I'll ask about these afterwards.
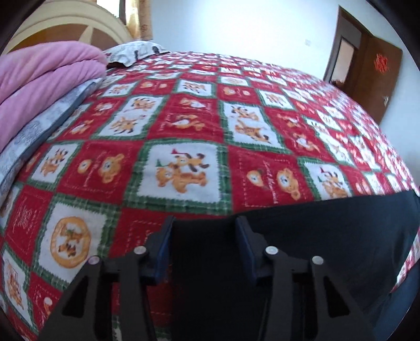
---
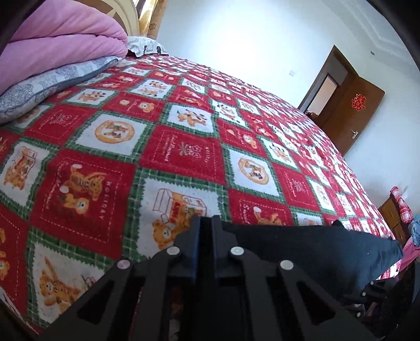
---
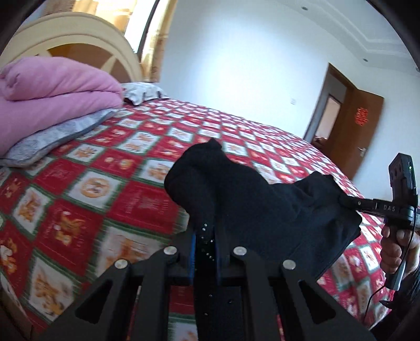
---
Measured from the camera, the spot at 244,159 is 19.4 in away.
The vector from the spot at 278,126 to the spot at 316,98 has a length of 36.0 in.
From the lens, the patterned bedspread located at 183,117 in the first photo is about 8.8 in away.
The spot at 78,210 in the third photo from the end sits 4.6 in from the camera.
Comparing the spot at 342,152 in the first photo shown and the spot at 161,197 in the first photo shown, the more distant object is the spot at 342,152 in the first photo shown.
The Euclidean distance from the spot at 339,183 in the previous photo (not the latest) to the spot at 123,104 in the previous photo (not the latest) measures 25.4 in.
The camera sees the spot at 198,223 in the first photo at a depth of 4.6 in.
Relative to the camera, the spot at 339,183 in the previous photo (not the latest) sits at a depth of 16.3 in.
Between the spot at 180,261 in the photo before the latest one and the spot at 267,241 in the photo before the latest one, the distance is 3.4 in.
